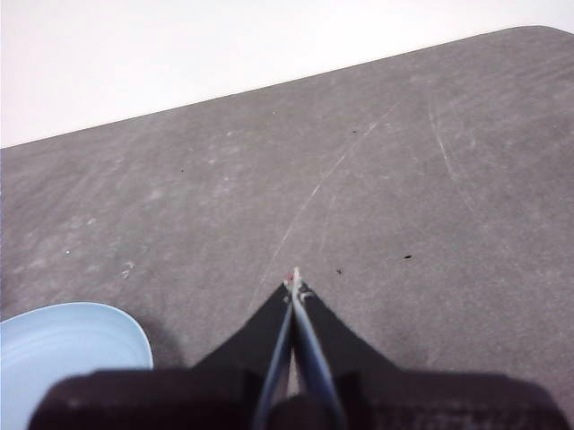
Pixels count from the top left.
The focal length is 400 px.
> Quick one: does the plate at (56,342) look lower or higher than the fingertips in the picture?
lower
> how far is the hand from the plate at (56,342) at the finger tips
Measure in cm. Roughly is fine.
25 cm
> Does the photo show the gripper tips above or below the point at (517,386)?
above
